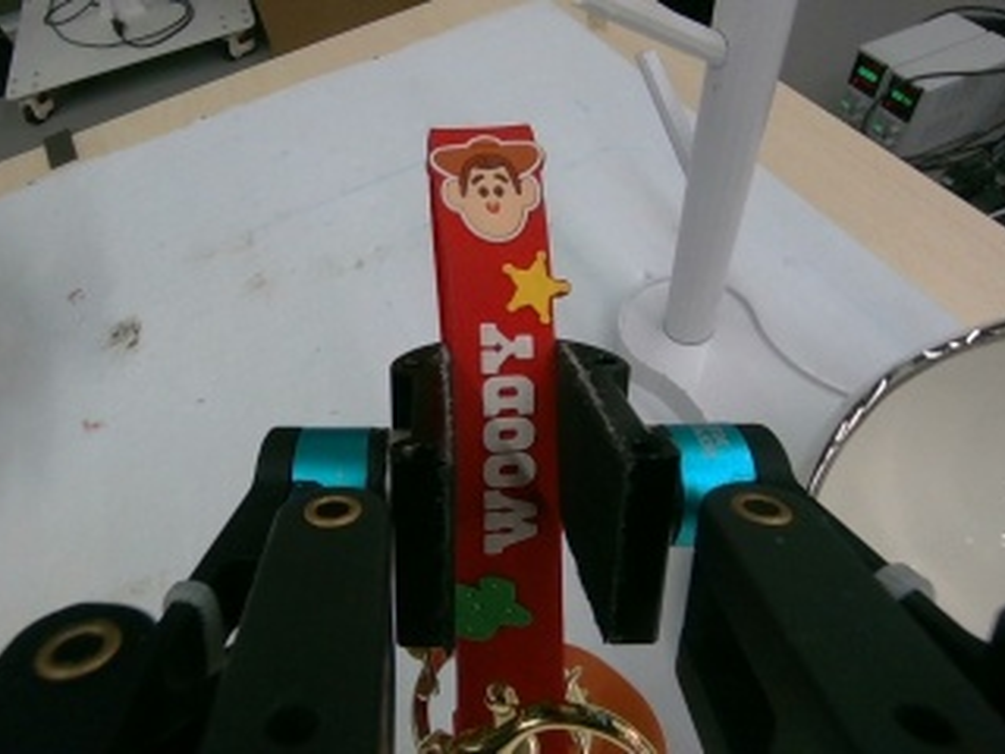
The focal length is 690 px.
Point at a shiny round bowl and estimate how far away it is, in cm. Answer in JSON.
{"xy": [959, 469], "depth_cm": 19.3}
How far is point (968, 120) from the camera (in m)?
1.185
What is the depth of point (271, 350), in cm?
33.0
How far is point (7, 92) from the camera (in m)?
1.702
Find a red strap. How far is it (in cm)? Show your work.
Pixel: (500, 290)
Opposite edges: (493, 130), (521, 701)
Size in pixels = sqrt((521 - 493)^2 + (701 - 130)^2) = 572 px
Actual size: about 9.2 cm
Distance = focal length * actual size / size in pixels = 690 * 9.2 / 572 = 11.1 cm
